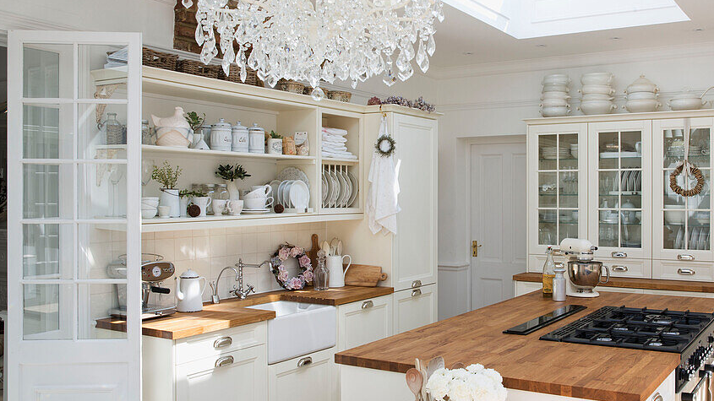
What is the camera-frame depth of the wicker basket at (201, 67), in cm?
372.3
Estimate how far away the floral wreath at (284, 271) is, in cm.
469.9
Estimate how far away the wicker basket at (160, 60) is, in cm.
353.1
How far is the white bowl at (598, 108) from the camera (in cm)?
562.9
